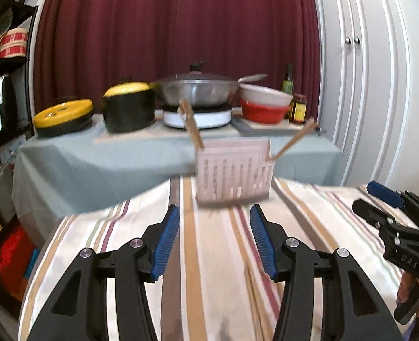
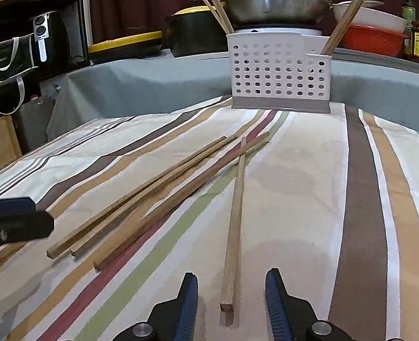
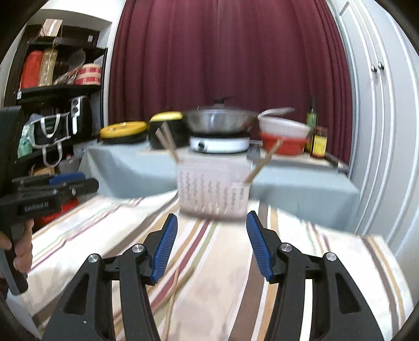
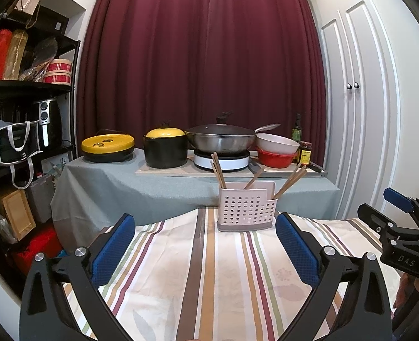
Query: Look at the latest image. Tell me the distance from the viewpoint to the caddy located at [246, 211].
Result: The camera sees the caddy located at [246, 211] at a depth of 20.0 in.
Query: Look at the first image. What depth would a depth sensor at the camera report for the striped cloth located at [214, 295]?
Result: Measured from the camera, the striped cloth located at [214, 295] is 8.8 in away.
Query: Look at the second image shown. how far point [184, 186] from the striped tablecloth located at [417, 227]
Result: As the crow flies, point [184, 186] to the striped tablecloth located at [417, 227] is 7.6 in.
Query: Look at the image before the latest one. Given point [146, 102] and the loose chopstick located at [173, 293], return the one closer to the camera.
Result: Of point [146, 102] and the loose chopstick located at [173, 293], the shallower in depth is the loose chopstick located at [173, 293].
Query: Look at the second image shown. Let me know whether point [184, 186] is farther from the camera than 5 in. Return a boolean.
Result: true
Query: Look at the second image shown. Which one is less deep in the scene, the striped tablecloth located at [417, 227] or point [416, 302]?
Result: Comparing how far the striped tablecloth located at [417, 227] and point [416, 302] are from the camera, the nearer is point [416, 302].
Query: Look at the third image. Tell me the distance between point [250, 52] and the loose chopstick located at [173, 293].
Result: The vector from point [250, 52] to the loose chopstick located at [173, 293] has a length of 45.5 in.
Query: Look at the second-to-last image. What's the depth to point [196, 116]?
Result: From the lens, point [196, 116] is about 21.5 in away.
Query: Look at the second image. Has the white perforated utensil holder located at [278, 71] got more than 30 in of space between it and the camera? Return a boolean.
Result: false
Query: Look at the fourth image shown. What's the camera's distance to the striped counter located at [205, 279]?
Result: In camera coordinates, the striped counter located at [205, 279] has a depth of 13.4 in.
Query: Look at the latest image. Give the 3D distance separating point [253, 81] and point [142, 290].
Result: A string stretched from point [253, 81] to point [142, 290] would measure 47.2 in.
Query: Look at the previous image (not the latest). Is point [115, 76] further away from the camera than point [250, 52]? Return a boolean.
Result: true
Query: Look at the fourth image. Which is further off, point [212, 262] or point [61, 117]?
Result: Looking at point [212, 262] and point [61, 117], the one further back is point [61, 117].
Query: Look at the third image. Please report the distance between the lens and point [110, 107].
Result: The depth of point [110, 107] is 41.8 in.
